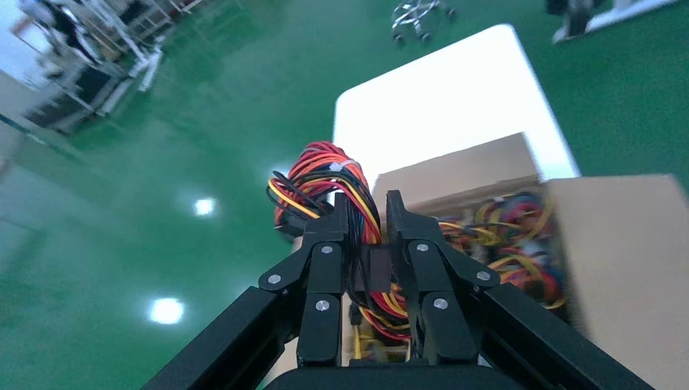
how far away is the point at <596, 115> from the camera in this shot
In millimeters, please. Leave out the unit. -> 1268
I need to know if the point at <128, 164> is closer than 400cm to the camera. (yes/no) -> yes
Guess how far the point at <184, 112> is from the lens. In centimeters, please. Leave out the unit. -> 266.7
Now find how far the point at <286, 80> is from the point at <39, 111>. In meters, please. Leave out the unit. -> 2.397
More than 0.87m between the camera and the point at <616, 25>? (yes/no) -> yes
